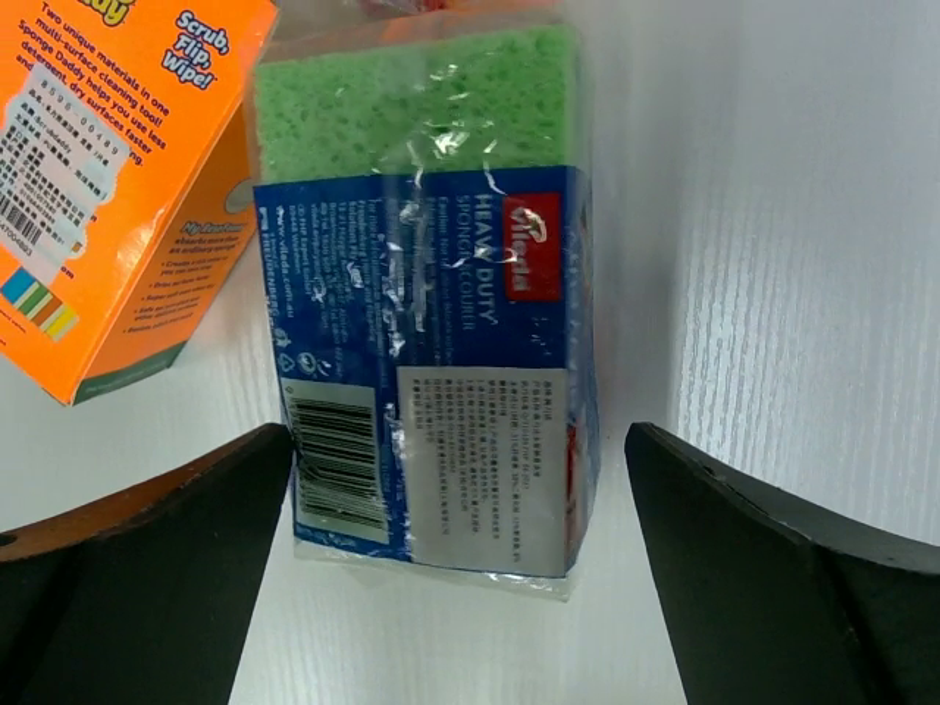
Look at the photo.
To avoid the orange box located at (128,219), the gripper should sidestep right.
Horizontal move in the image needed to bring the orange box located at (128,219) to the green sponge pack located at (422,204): right.
